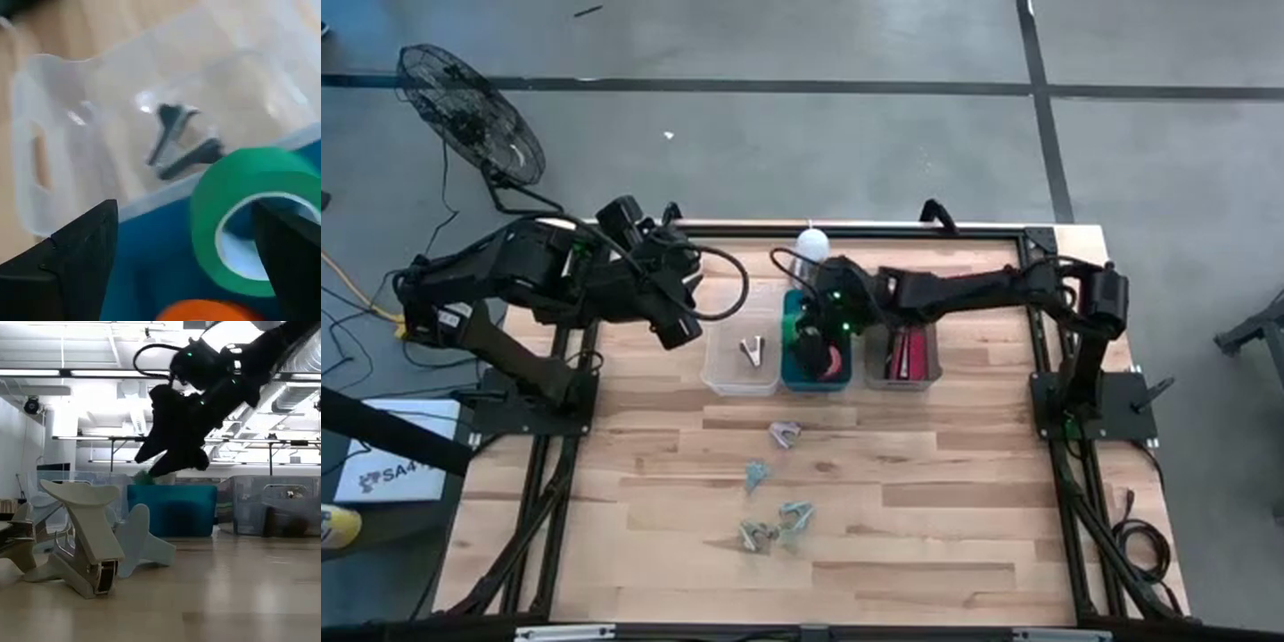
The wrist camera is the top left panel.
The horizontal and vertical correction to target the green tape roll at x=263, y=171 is 25 mm right and 16 mm up.
